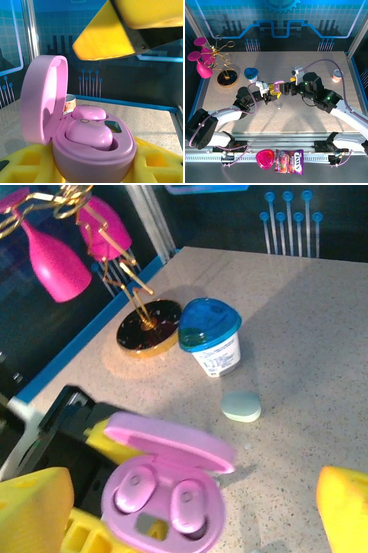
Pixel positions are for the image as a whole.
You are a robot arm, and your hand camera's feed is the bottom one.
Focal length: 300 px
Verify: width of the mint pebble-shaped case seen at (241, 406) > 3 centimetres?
yes
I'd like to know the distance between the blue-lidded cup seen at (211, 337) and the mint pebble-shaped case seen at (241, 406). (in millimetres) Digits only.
108
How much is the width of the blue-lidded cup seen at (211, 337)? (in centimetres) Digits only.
9.3
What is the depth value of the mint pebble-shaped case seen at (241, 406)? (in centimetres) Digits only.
43.1
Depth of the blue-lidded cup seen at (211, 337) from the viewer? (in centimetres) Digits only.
43.1
